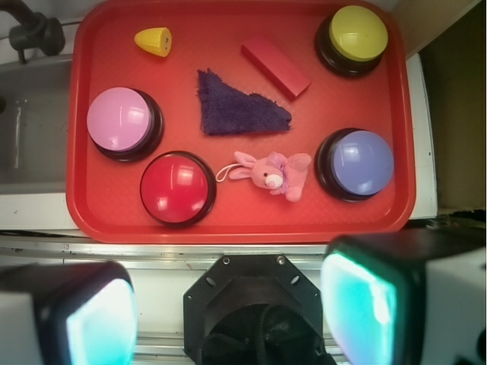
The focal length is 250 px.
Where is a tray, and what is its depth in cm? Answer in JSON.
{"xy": [208, 30], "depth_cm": 30.3}
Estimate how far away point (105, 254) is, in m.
0.287
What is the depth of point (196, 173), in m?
0.269
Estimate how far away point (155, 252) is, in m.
0.288
